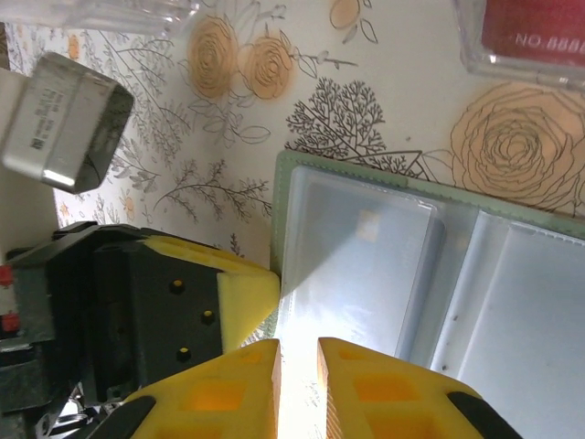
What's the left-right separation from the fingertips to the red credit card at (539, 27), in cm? The lateral move that lines the hand up with the red credit card at (539, 27) is 5.6 cm to the right.
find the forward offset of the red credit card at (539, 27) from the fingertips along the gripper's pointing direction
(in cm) Counting only the direction the gripper points, the red credit card at (539, 27) is ahead of the jaw tips by 2.4 cm.
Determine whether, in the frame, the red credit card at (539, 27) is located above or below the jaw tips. The red credit card at (539, 27) appears above the jaw tips in the frame.
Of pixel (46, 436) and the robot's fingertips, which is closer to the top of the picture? The robot's fingertips are closer to the top edge than pixel (46, 436).
